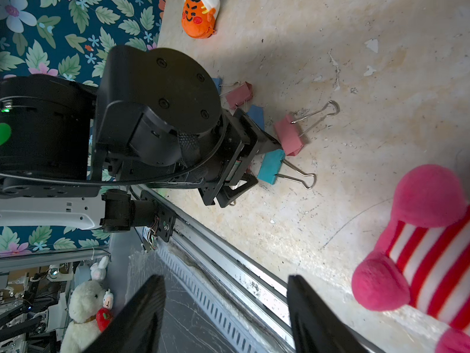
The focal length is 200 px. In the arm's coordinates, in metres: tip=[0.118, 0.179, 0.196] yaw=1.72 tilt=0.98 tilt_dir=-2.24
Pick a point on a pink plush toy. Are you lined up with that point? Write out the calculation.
Pink plush toy: at (428, 267)
Going straight down, the gripper lands at: (343, 245)
Offset right in the picture ≈ 0.069 m
Offset up in the picture ≈ -0.001 m
Picture right, in the arm's axes = (cos(yaw), sin(yaw)) = (cos(1.72), sin(1.72)) = (-0.149, 0.989)
Picture up, in the arm's axes = (-sin(yaw), cos(yaw)) = (-0.989, -0.149)
Move = offset right × picture right + offset up × picture up = 0.069 × (-0.149, 0.989) + (-0.001) × (-0.989, -0.149) = (-0.009, 0.068) m
New position = tip + move = (0.118, 0.179) + (-0.009, 0.068) = (0.109, 0.247) m
Distance to move = √((-0.009)² + 0.068²) = 0.069 m
Lined up (within 0.02 m)? 0.069 ≥ 0.02, so no
